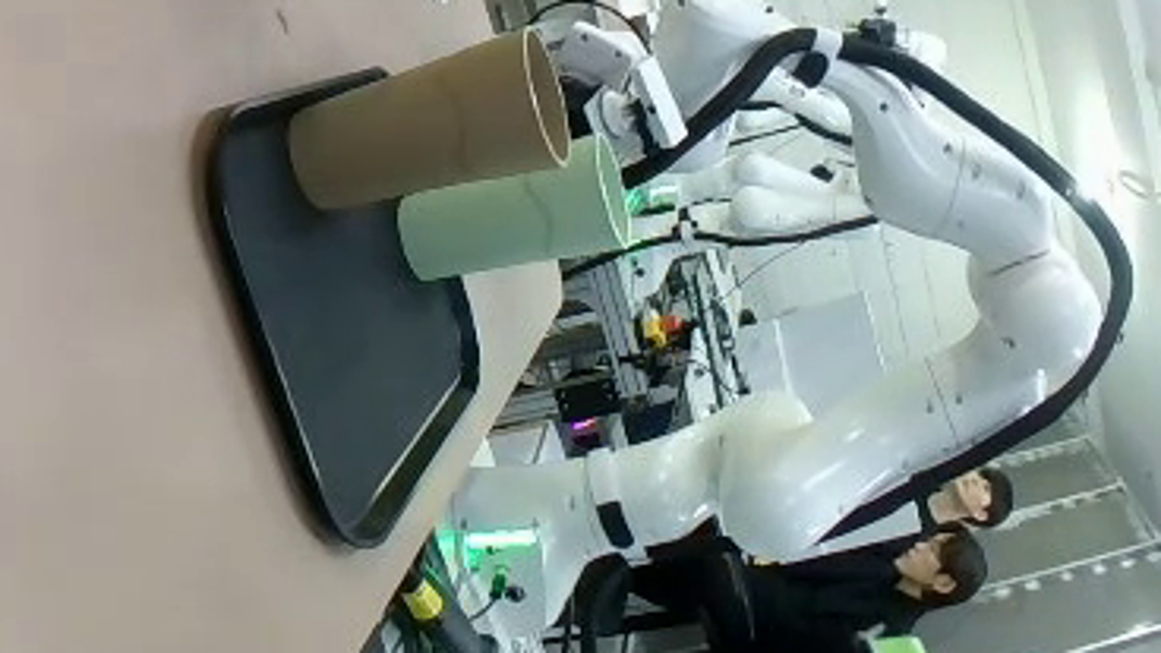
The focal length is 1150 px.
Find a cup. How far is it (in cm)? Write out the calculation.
Pixel: (547, 216)
Edges: (402, 242), (622, 187)
Apparent size = √((622 - 402)² + (242 - 187)²) = 227 px
Actual size ≈ 16.4 cm
Distance from the camera = focal length · actual size / apparent size = 1150 · 16.4 / 227 = 83.1 cm
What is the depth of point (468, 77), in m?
0.638
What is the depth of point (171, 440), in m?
0.493
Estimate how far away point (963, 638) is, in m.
4.280
